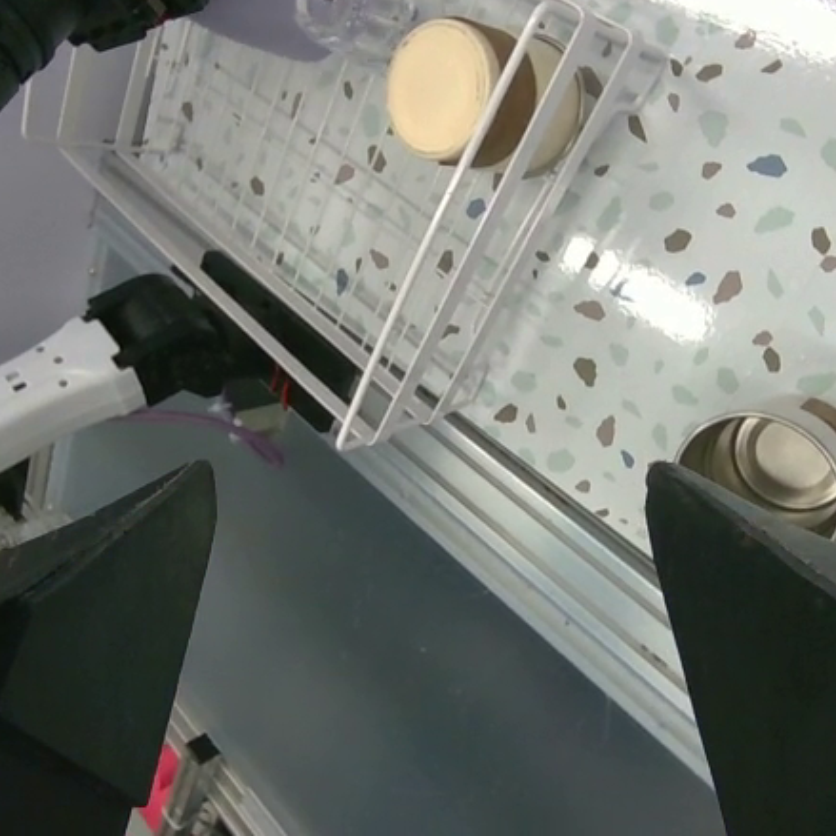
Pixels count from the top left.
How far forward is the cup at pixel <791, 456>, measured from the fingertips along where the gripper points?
15.2 centimetres
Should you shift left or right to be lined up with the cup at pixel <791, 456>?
right
